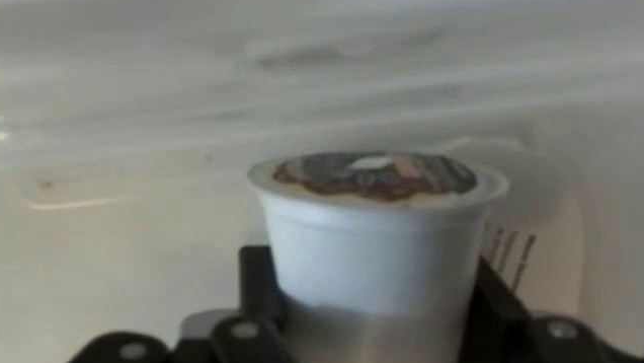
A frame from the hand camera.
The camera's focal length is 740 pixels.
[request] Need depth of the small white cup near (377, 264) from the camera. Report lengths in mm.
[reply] 139 mm
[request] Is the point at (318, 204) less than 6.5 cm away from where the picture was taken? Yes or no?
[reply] no
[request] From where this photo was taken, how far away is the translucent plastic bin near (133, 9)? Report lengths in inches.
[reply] 7.2 in
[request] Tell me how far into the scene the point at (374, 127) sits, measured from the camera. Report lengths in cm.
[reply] 19.7 cm
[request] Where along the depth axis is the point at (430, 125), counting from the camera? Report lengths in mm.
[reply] 199 mm
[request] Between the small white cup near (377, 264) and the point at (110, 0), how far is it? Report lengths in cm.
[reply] 9.6 cm
